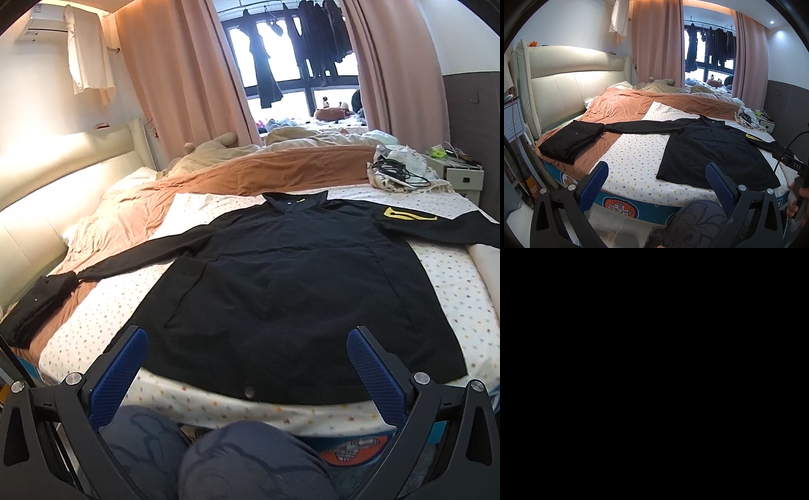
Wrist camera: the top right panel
### Estimate the camera's range to the cream headboard at pixel (567, 90). [centimeters] A rough figure will do.
70 cm

### Checking: how far is the orange blanket at pixel (626, 108) from my camera right now, in centimeters? A rough figure will do.
95 cm

### How far is the orange blanket at pixel (626, 108) away from the folded black garment at pixel (570, 141), in centimeters? A rough figure will do.
61 cm

### How far is the folded black garment at pixel (570, 141) from where the picture was taken, in centimeters? A rough figure will do.
40 cm

### What is the depth value of the point at (660, 124), in centimeters? A rough figure will do.
68 cm

### How far away does the point at (569, 147) sit from the point where this was shot, in centimeters? A rough figure will do.
36 cm

### Looking at this photo, what's the depth of the point at (707, 92), in centimeters? A rough figure will do.
134 cm

### Between the point at (658, 72) and the point at (736, 176), which is nearer the lens?
the point at (736, 176)

